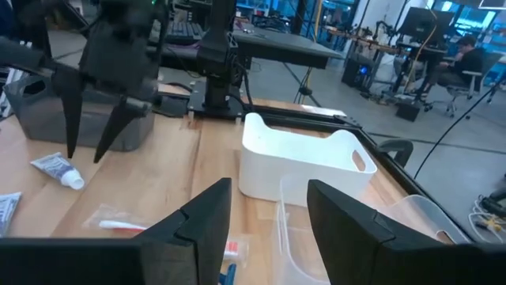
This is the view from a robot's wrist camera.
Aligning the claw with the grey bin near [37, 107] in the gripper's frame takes 332mm to the left and 28mm down.
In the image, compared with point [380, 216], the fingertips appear higher.
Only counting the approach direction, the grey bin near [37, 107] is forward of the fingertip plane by 282mm.
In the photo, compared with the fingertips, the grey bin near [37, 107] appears higher.
